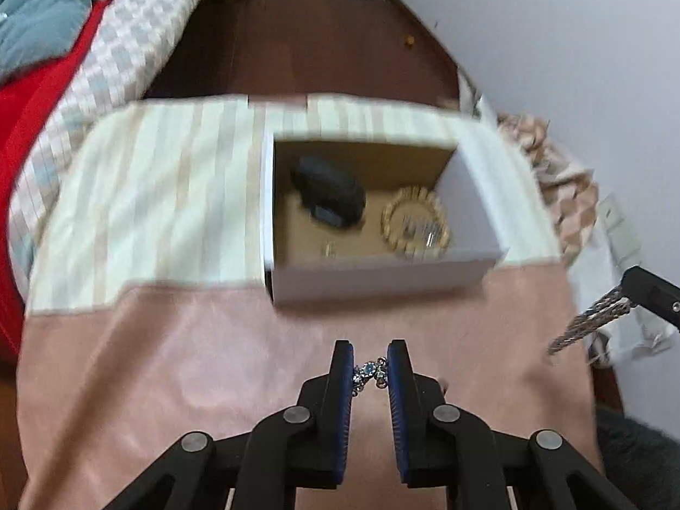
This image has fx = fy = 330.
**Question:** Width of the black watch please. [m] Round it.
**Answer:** My estimate is 0.07 meters.

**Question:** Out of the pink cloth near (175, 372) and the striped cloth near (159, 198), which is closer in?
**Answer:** The pink cloth.

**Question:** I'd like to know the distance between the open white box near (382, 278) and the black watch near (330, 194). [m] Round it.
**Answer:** Somewhere around 0.08 meters.

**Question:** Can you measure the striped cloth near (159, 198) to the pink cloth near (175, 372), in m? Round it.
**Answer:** Around 0.16 meters.

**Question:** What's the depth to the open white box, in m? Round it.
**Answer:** About 0.24 meters from the camera.

